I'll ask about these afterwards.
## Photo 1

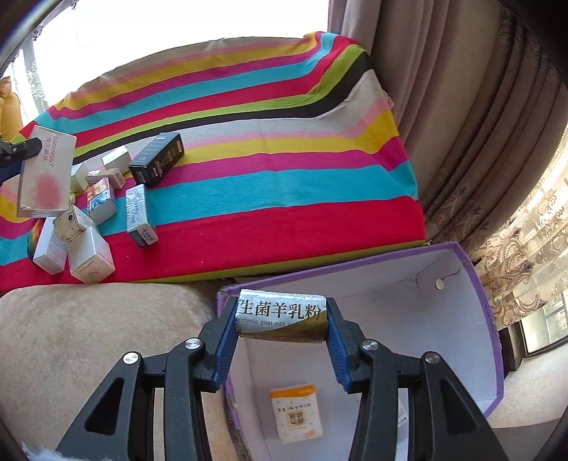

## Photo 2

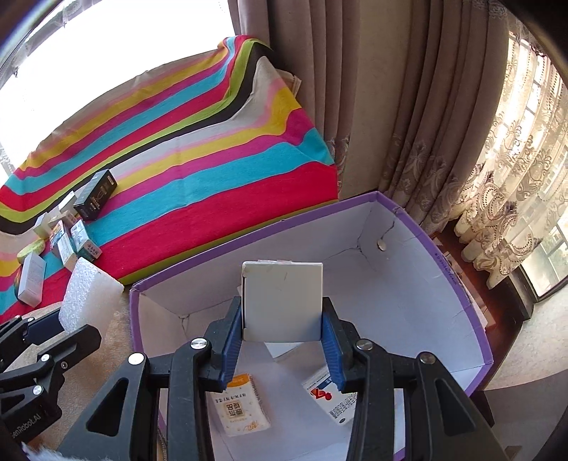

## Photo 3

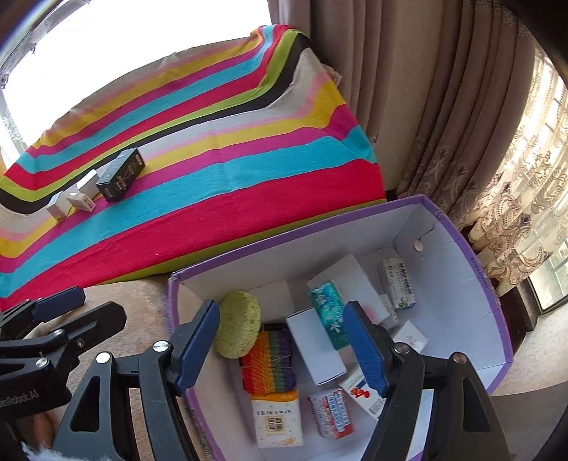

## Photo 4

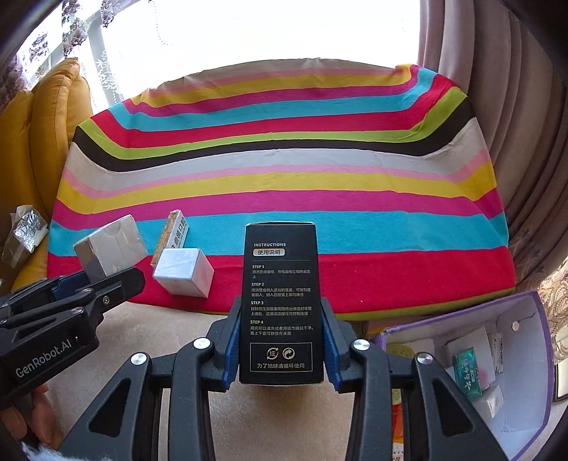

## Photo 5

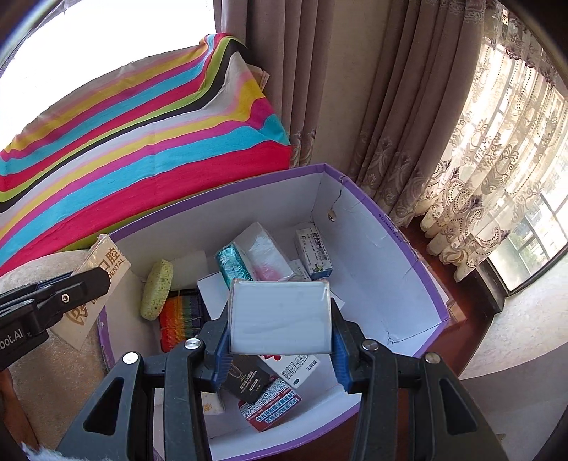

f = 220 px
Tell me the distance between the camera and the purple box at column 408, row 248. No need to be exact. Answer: 20 centimetres.
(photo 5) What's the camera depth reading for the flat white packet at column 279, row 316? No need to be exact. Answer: About 9 centimetres.
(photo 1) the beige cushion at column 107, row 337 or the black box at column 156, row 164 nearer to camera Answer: Closer: the beige cushion
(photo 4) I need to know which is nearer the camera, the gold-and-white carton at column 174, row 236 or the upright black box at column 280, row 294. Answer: The upright black box, it seems.
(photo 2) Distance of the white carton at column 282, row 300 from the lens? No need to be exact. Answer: That's 10 centimetres.
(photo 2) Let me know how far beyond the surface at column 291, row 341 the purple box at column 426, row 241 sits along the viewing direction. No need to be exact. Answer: 10 centimetres behind.
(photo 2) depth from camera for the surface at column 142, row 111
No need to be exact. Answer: About 43 centimetres.
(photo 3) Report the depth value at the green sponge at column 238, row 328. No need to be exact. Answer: Close to 21 centimetres.
